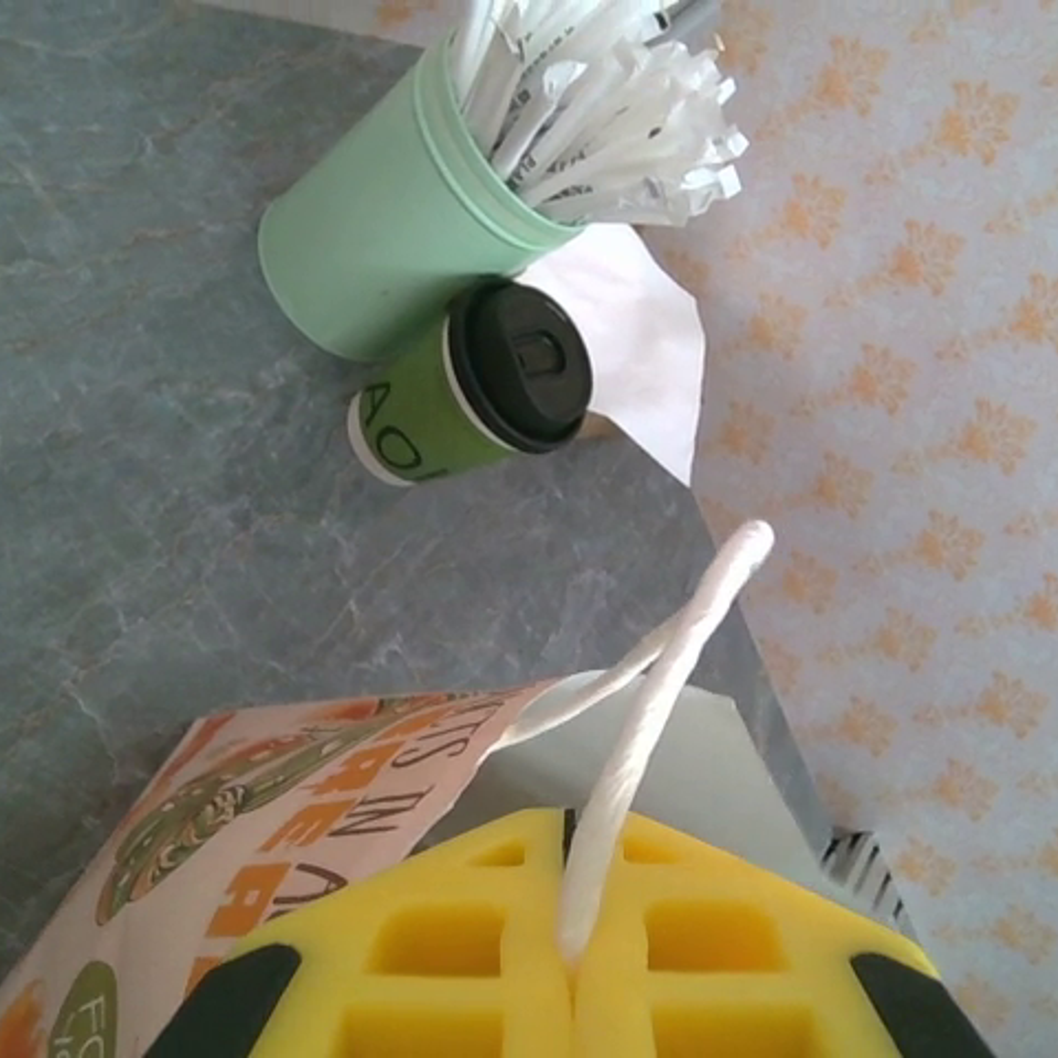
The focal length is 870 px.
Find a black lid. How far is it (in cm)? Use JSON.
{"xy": [519, 353], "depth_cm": 40.9}
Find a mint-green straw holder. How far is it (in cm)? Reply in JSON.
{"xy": [402, 219], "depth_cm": 40.2}
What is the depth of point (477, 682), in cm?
49.5
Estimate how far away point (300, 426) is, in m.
0.453
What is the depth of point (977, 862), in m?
0.753
